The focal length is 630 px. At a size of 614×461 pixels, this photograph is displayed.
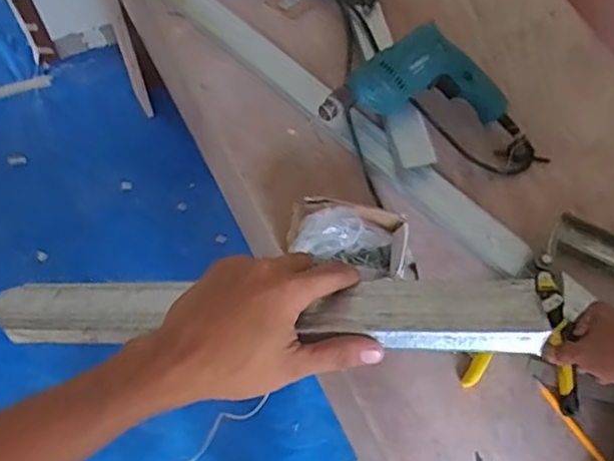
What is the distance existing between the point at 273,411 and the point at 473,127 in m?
0.784

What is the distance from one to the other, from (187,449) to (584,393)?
0.873m

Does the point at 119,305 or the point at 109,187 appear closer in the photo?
the point at 119,305

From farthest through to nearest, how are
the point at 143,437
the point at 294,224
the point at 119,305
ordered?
the point at 143,437, the point at 294,224, the point at 119,305

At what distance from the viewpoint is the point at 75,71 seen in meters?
1.850

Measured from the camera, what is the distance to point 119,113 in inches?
71.36

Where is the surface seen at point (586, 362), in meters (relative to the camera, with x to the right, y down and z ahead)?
(0.310, 0.148, 0.720)

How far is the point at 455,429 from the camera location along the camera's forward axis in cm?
76.7

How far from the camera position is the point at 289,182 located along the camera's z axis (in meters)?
0.882

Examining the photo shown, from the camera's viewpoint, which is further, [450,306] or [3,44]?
[3,44]

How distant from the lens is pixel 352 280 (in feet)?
1.427

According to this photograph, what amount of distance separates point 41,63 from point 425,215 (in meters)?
1.408

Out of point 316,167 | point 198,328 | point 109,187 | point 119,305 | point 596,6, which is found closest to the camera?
point 198,328

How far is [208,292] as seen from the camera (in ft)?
1.337

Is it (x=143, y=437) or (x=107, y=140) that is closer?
(x=143, y=437)

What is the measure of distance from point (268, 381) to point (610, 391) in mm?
570

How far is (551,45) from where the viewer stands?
1.040 m

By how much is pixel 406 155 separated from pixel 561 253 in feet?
0.821

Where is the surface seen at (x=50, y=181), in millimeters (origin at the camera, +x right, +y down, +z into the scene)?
(-753, -143, 1786)

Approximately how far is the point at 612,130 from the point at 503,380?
1.381 feet

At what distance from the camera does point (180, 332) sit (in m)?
0.379

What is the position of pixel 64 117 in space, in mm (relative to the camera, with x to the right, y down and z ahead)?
(-727, -337, 1834)

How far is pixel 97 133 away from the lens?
5.955ft
